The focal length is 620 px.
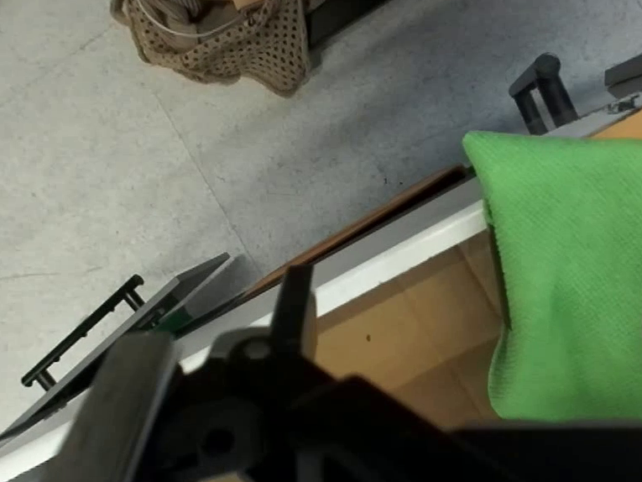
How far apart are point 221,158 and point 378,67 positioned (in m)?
0.265

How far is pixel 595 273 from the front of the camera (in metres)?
0.240

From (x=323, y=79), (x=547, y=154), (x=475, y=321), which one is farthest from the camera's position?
(x=323, y=79)

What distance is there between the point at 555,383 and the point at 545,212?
0.308 feet

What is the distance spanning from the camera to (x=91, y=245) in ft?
3.245

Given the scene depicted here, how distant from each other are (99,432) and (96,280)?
37.58 inches

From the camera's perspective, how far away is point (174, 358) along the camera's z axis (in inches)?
4.45

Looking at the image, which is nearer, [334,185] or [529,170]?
[529,170]

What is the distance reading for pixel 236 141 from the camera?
908mm

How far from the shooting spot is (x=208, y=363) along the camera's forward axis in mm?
119

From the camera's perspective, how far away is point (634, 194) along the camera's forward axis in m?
0.224

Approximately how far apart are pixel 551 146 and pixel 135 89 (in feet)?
2.649

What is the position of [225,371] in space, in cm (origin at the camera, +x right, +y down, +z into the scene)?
(-1.7, 2.3, 11.3)

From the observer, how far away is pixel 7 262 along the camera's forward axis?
1.028m

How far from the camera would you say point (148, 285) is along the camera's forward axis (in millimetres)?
979

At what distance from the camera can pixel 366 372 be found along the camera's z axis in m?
0.372

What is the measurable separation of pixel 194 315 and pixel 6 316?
1.160 feet

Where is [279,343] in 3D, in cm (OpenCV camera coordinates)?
(-0.8, 1.9, 11.8)

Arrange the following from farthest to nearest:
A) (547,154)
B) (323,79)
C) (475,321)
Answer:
1. (323,79)
2. (475,321)
3. (547,154)

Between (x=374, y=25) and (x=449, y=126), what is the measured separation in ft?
0.560

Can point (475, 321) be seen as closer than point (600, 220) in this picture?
No

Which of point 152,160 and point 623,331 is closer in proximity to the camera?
point 623,331

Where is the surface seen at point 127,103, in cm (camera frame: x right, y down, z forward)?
(-28.3, -20.3, 93.6)
